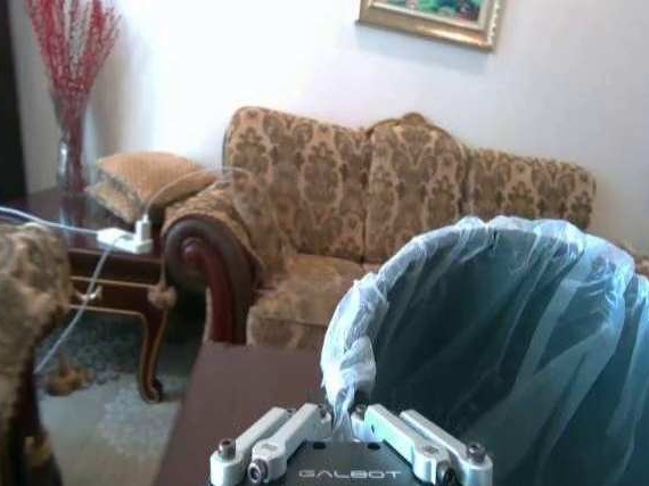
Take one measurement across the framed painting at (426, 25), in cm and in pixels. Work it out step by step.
True size: about 74.0 cm
Endpoints: (372, 25), (498, 25)
Size in the image = 498 - 372 = 126 px
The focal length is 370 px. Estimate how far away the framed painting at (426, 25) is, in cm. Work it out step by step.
Depth = focal length * true size / size in the image = 370 * 74.0 / 126 = 217.3 cm
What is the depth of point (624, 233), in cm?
244.6
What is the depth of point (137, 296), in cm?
144.7
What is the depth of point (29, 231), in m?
0.916
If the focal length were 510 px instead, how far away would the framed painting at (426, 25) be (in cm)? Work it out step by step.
Depth = focal length * true size / size in the image = 510 * 74.0 / 126 = 299.5 cm
